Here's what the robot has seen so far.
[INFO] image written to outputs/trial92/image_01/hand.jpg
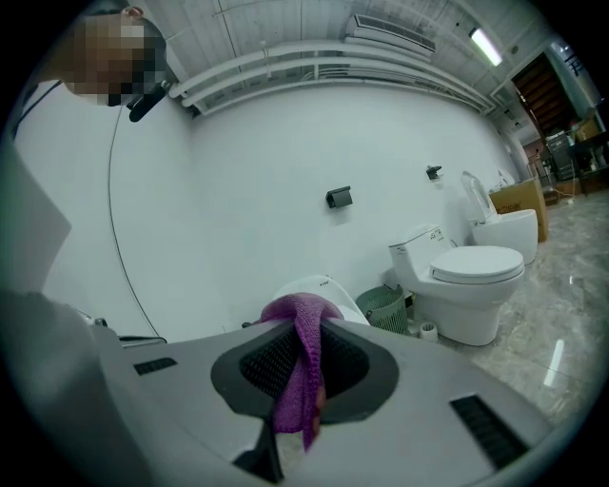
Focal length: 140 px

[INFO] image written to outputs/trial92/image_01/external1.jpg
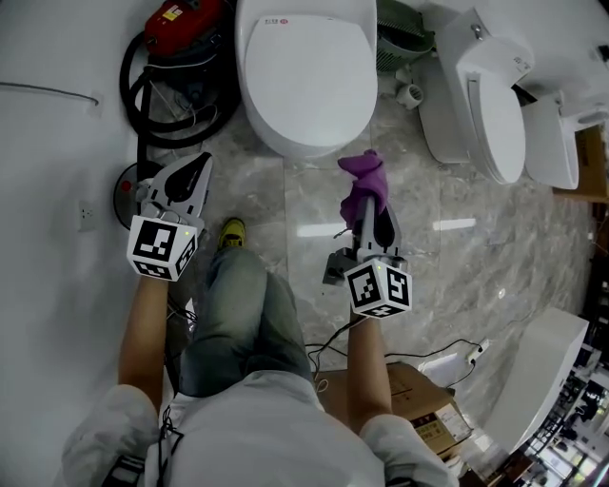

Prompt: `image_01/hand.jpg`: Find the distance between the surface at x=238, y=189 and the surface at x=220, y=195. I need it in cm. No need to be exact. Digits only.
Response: 17

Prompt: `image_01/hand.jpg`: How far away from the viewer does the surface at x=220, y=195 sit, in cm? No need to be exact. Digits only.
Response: 108

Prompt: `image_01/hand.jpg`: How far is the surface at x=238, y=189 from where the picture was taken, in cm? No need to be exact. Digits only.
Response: 108

